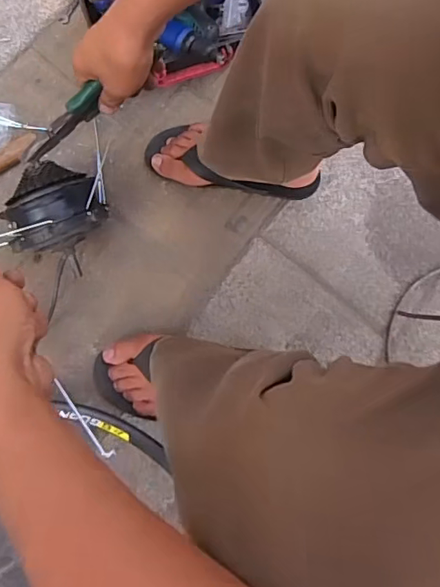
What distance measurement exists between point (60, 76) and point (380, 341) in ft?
2.129

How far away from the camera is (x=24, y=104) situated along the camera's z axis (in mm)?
736

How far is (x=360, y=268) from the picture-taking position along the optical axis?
0.840m

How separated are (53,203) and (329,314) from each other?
448mm

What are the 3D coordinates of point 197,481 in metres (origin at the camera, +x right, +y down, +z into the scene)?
(-0.018, 0.098, 0.320)

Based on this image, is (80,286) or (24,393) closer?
(24,393)

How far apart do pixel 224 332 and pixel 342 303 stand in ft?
0.604

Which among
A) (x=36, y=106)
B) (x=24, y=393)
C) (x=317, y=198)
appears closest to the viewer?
(x=24, y=393)

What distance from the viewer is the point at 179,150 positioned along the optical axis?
2.480ft

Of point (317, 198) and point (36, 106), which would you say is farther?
point (317, 198)

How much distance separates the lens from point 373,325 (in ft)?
2.748

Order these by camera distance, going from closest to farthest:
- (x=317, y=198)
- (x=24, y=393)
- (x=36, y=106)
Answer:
1. (x=24, y=393)
2. (x=36, y=106)
3. (x=317, y=198)

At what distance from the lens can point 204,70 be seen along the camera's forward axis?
750 mm

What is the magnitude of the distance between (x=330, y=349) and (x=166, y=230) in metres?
0.294

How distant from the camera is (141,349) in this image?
0.741m

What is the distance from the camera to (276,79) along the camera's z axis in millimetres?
397

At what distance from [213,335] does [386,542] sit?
1.745ft

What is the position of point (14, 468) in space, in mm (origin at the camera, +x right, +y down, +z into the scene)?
(-102, 81, 257)

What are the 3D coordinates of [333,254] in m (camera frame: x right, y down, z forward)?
(0.168, -0.073, 0.835)

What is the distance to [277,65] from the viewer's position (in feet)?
1.243

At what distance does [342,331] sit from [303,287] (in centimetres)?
8.2

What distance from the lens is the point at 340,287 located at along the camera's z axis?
836 mm
